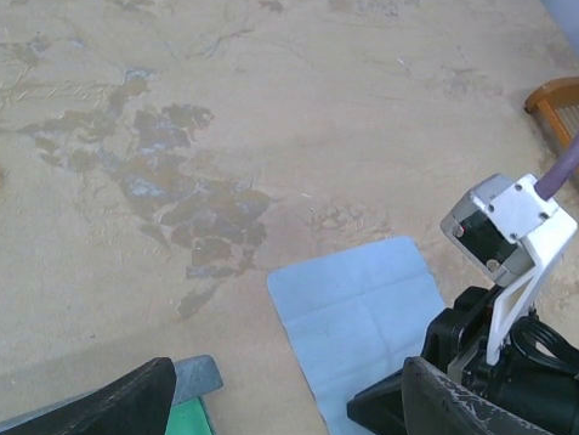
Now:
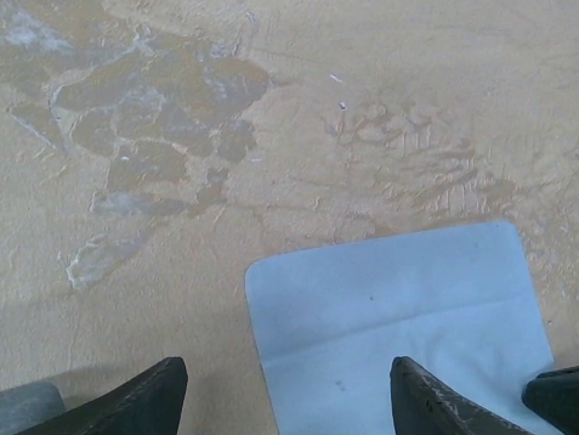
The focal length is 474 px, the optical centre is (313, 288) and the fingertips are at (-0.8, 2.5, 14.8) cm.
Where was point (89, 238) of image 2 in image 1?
[185, 291]
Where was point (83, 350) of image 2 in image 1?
[187, 350]
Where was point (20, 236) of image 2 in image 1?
[150, 293]
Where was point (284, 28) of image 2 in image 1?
[274, 171]
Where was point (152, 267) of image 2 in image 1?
[219, 304]
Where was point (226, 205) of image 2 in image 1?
[255, 269]
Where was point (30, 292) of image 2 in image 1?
[159, 321]
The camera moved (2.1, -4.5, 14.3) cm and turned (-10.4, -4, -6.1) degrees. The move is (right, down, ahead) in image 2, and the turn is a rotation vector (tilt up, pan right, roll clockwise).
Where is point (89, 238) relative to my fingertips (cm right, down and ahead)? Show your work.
Same point in image 1: (185, 291)
Lens distortion: small
Corrected for the turn = (185, 291) rotated by (10.4, 4, 6.1) degrees = (223, 193)
Disparity in x = 223 − 89 = 134 px
Pixels from centre = 223 − 313 = -90 px
Depth = (focal length × move right − pixels from centre × move ahead) / disparity = (474 × 2.1 − (-90) × 14.3) / 134 = (995.4 − (-1287)) / 134 = 2282.4 / 134 = 17.0 cm
Right of the camera = (x − centre x) × depth / focal length = (89 − 313) × 17.0 / 474 = -8.0 cm
Down from the camera = (y − centre y) × depth / focal length = (238 − 288) × 17.0 / 474 = -1.8 cm
Offset = (right, down, depth) − fingertips = (-8.0, -1.8, 17.0) − (-0.8, 2.5, 14.8) = (-7.2, -4.3, 2.2) cm
Would closing now pinch that exact spot? no
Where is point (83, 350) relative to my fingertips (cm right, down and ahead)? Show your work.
Same point in image 1: (187, 350)
Lens distortion: small
Corrected for the turn = (187, 350) rotated by (10.4, 4, 6.1) degrees = (221, 252)
Disparity in x = 221 − 83 = 138 px
Pixels from centre = 221 − 313 = -92 px
Depth = (focal length × move right − pixels from centre × move ahead) / disparity = (474 × 2.1 − (-92) × 14.3) / 138 = (995.4 − (-1315.6)) / 138 = 2311 / 138 = 16.7 cm
Right of the camera = (x − centre x) × depth / focal length = (83 − 313) × 16.7 / 474 = -8.1 cm
Down from the camera = (y − centre y) × depth / focal length = (350 − 288) × 16.7 / 474 = 2.2 cm
Offset = (right, down, depth) − fingertips = (-8.1, 2.2, 16.7) − (-0.8, 2.5, 14.8) = (-7.3, -0.3, 1.9) cm
Would closing now pinch that exact spot? no
